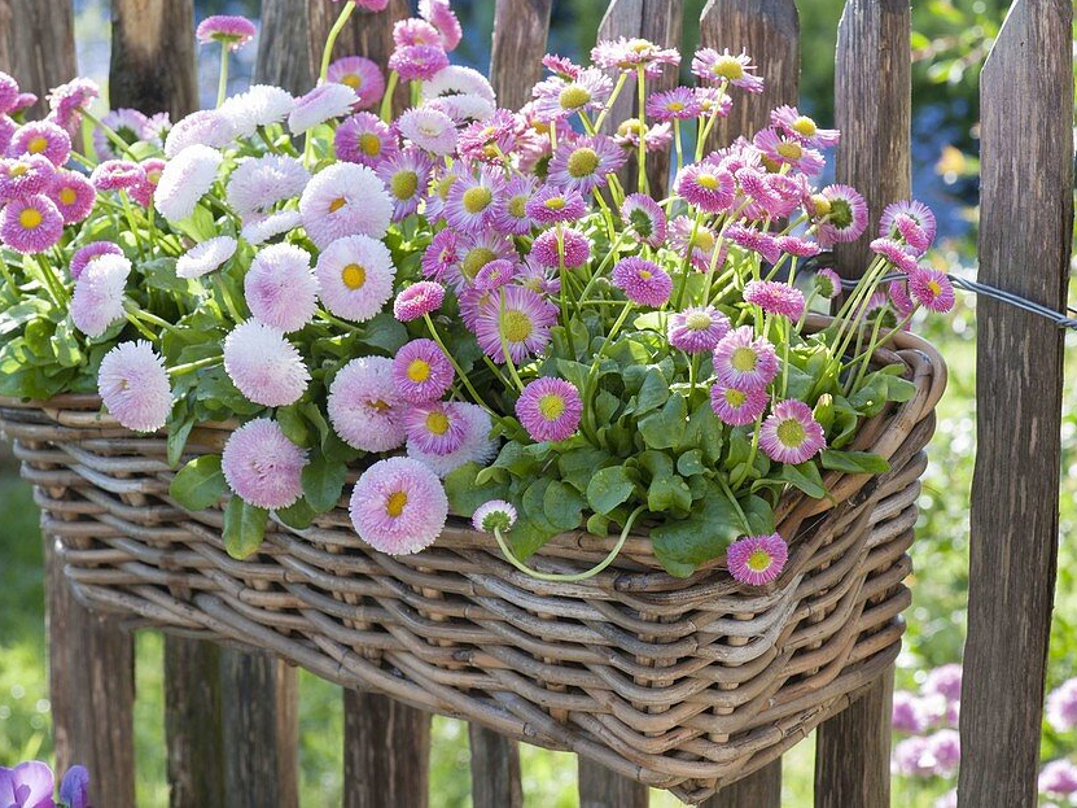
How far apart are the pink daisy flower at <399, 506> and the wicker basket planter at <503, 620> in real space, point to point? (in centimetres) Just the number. 9.0
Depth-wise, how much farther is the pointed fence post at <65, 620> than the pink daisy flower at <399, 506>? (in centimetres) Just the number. 44.6
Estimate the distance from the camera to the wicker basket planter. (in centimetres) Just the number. 115.0
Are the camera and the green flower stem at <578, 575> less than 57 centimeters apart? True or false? false
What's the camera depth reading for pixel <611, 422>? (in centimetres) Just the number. 110.8
